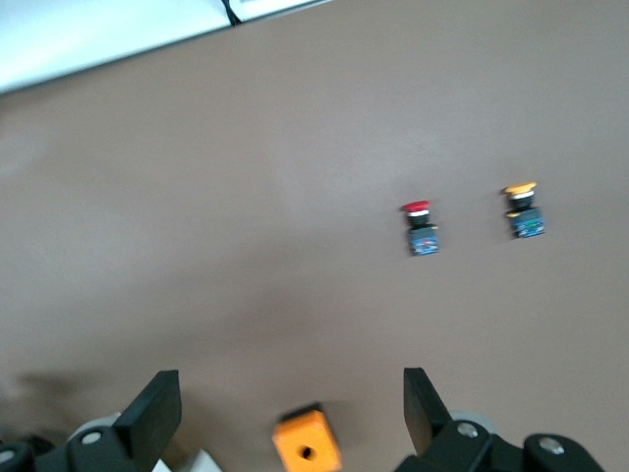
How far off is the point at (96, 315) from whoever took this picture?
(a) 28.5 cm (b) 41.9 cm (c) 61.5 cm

c

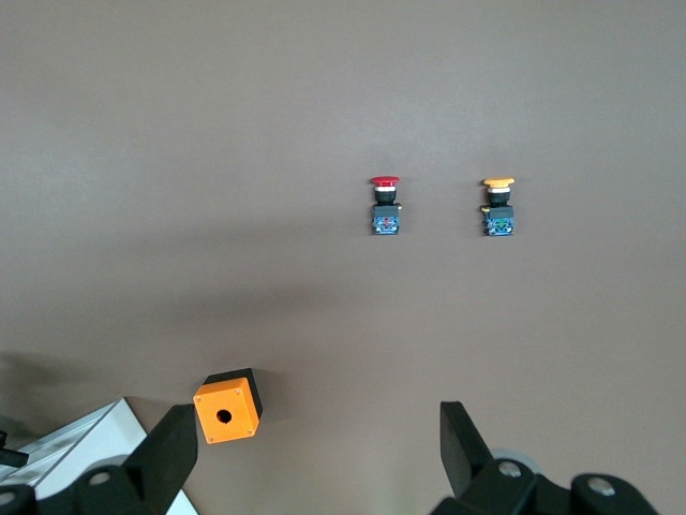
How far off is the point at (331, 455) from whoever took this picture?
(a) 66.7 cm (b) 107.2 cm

a

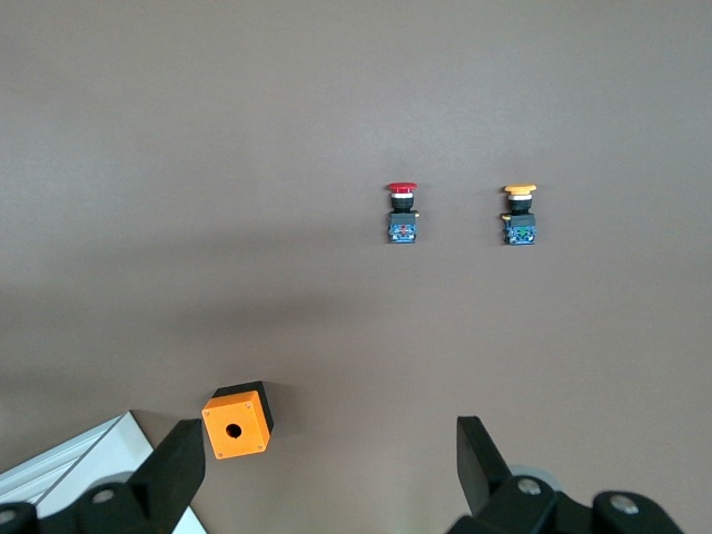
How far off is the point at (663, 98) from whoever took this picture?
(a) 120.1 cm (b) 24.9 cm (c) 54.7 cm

c

